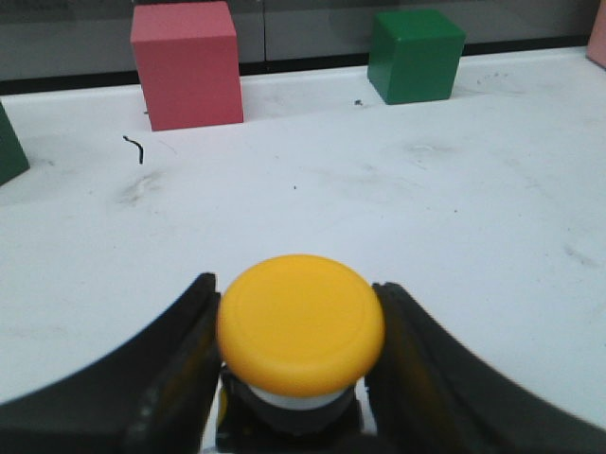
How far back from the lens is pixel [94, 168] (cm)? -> ~27 centimetres.
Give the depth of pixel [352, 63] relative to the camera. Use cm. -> ~39 centimetres.
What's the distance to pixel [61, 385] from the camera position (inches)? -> ~3 inches.
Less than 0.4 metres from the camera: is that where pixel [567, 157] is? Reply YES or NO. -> YES.
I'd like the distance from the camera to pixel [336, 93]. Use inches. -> ~14 inches.
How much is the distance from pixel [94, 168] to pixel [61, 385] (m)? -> ~0.22 metres.
